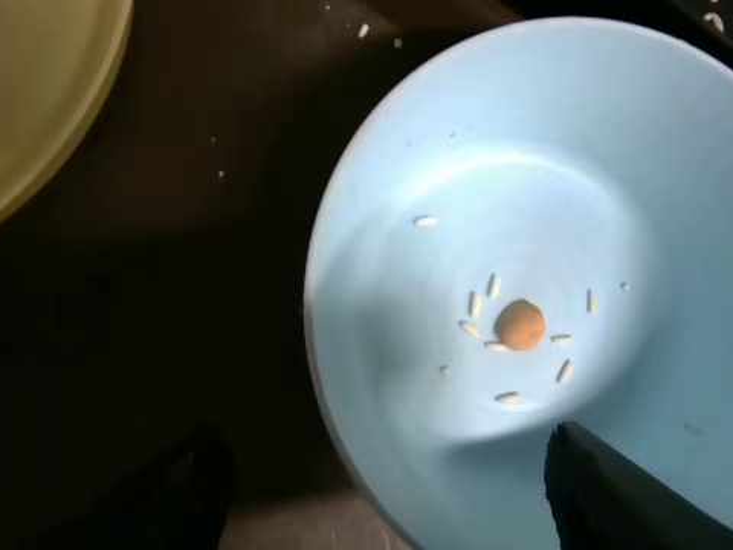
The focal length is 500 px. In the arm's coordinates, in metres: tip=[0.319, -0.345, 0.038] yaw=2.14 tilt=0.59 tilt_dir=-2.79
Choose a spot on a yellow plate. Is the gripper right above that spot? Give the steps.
Yellow plate: at (3, 63)
Going straight down, the gripper lands at: (377, 451)
Error right in the picture ≈ -0.094 m
Error up in the picture ≈ 0.091 m
Picture right, in the arm's axes = (cos(yaw), sin(yaw)) = (cos(2.14), sin(2.14)) = (-0.539, 0.842)
Picture up, in the arm's axes = (-sin(yaw), cos(yaw)) = (-0.842, -0.539)
Move = error right · picture right + error up · picture up = -0.094 · (-0.539, 0.842) + 0.091 · (-0.842, -0.539) = (-0.026, -0.128) m
Goal = tip + move = (0.319, -0.345) + (-0.026, -0.128) = (0.293, -0.473) m
Distance to move = √((-0.026)² + (-0.128)²) = 0.131 m
Lined up (within 0.02 m)? 0.131 ≥ 0.02, so no
